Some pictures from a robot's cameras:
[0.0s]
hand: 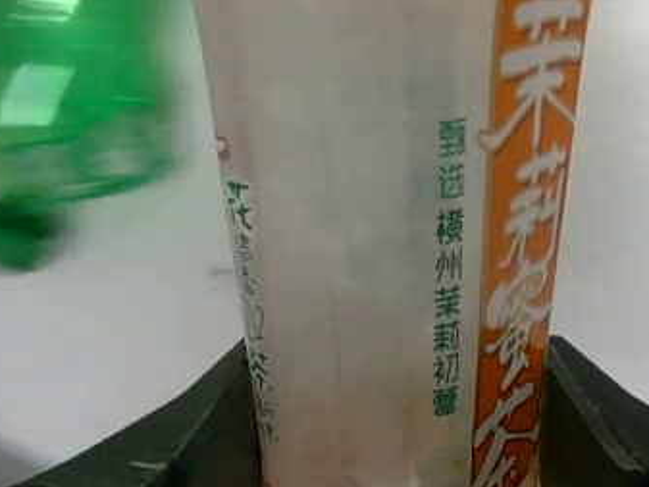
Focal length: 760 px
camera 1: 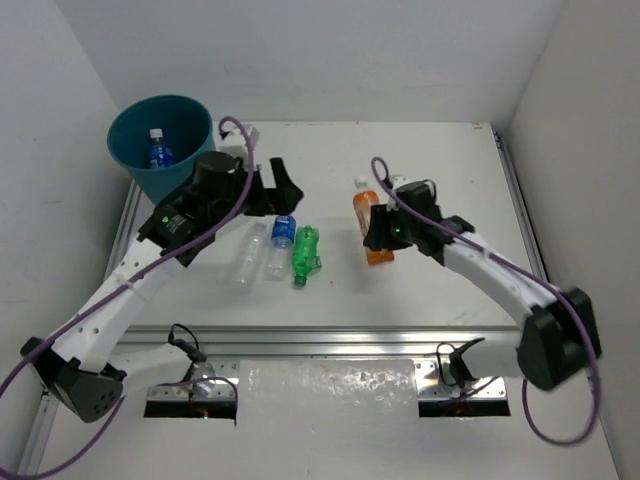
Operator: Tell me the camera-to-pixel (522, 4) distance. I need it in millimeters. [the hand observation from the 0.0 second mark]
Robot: 82 mm.
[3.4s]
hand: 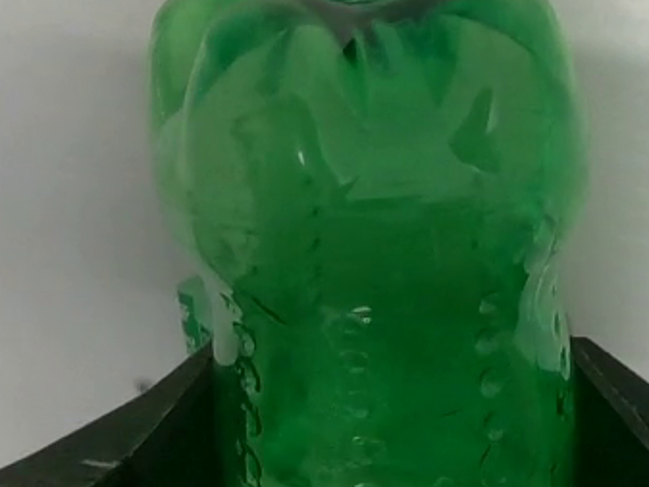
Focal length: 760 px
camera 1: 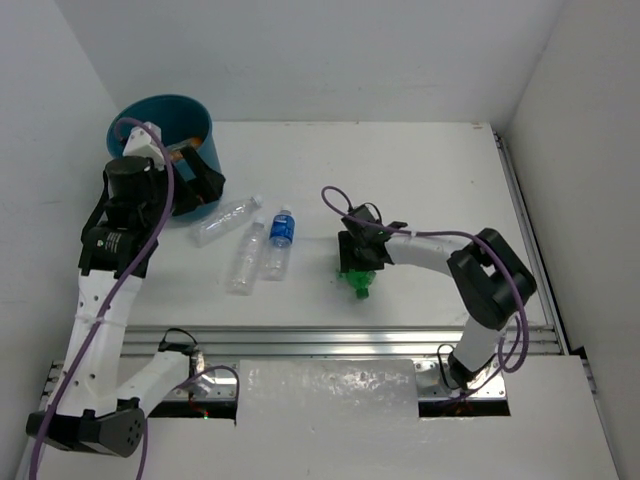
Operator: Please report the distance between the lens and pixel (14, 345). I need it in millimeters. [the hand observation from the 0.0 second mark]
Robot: 346 mm.
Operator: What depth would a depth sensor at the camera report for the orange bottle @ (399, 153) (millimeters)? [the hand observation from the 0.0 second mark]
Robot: 87 mm.
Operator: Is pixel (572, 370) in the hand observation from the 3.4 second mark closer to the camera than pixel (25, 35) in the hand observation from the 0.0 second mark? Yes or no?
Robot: Yes.
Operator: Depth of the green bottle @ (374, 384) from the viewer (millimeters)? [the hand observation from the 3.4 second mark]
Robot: 97 mm.
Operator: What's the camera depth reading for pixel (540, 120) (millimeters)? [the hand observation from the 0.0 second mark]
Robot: 90 mm.
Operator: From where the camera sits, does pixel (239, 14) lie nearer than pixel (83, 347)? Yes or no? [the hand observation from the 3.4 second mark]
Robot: Yes.
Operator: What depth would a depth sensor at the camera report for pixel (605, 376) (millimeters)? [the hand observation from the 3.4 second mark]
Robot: 113 mm.
